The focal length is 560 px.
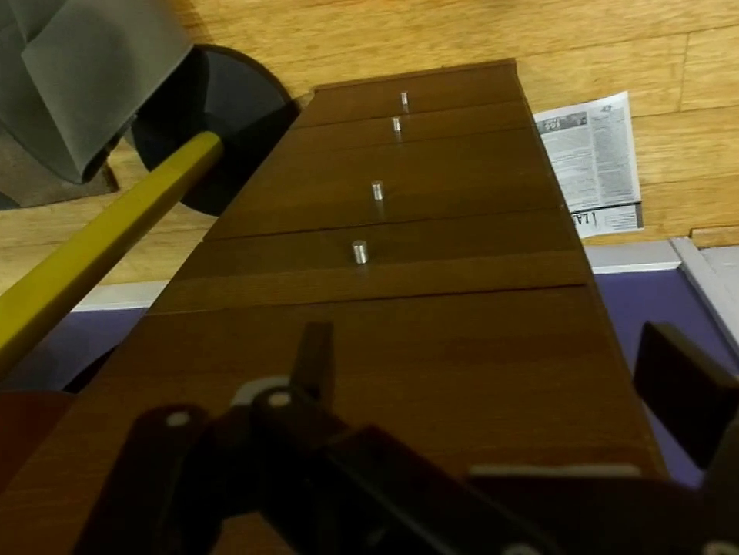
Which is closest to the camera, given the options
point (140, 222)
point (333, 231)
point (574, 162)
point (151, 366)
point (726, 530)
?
point (726, 530)

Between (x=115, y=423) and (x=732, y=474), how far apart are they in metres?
0.352

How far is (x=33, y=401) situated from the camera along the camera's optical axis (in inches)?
30.86

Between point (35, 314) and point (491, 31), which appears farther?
point (491, 31)

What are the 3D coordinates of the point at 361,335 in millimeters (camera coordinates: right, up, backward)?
(-6, -41, -393)

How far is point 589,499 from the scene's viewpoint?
0.089 metres

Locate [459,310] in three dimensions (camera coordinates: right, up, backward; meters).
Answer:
(0.063, -0.023, -0.399)

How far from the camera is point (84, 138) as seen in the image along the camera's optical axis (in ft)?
3.125

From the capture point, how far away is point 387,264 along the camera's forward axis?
0.471 meters

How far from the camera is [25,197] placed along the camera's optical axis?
1311mm

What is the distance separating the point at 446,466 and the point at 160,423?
0.685 ft

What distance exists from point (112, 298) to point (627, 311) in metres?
1.182

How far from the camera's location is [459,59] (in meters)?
1.039

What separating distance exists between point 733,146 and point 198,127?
102.3cm

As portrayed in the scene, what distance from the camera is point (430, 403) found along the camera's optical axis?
32.6cm

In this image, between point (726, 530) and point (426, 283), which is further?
point (426, 283)

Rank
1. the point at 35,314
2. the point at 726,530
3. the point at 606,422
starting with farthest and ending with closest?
the point at 35,314, the point at 606,422, the point at 726,530

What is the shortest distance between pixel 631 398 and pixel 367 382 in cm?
15.0

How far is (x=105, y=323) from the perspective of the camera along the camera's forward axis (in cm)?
135.9

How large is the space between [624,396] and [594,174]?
2.976 ft

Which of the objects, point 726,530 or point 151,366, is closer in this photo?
point 726,530

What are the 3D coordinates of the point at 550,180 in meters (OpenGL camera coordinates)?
(0.179, 0.096, -0.558)

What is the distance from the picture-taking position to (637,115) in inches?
41.60
